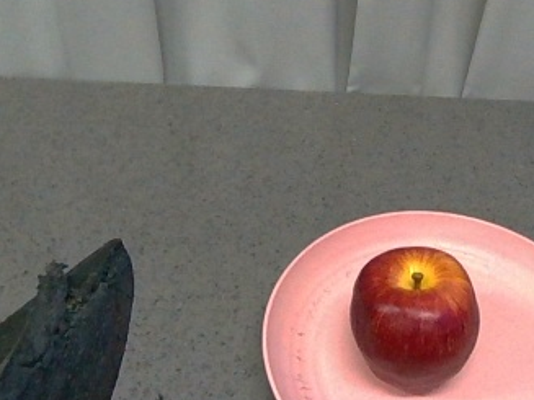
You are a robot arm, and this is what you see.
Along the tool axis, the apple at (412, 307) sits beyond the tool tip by 0.191 metres.
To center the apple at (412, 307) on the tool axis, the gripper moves 0.032 metres right and 0.197 metres down.
